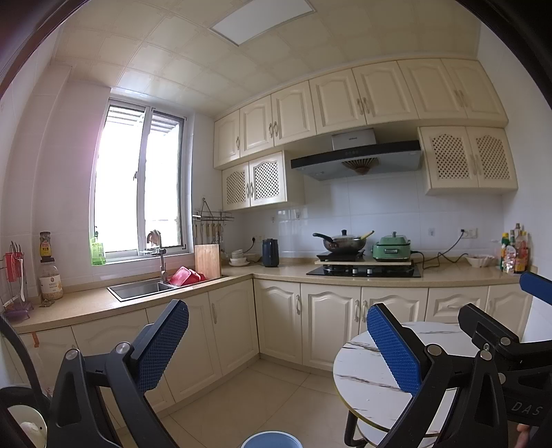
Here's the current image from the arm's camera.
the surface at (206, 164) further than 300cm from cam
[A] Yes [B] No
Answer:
[B] No
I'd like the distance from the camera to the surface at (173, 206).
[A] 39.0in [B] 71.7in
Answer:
[B] 71.7in
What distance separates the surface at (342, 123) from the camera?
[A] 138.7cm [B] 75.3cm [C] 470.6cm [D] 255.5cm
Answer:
[A] 138.7cm
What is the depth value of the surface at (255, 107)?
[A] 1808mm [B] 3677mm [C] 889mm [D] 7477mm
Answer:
[A] 1808mm
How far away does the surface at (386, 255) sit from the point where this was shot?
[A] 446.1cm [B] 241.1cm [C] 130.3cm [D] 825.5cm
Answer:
[C] 130.3cm
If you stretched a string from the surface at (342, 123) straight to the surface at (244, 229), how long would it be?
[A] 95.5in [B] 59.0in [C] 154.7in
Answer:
[B] 59.0in
